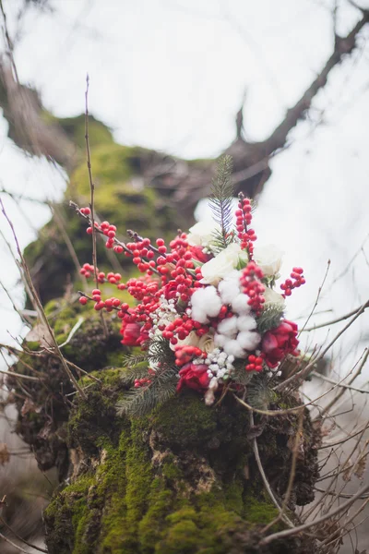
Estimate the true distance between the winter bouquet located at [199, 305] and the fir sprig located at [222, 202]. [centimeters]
17.3
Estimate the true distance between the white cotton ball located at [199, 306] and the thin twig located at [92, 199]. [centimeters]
25.7
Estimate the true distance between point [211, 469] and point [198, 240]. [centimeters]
36.7
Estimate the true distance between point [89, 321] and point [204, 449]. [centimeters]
43.5
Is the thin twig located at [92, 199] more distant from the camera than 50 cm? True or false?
True
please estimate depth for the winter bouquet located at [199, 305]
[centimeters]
73.0
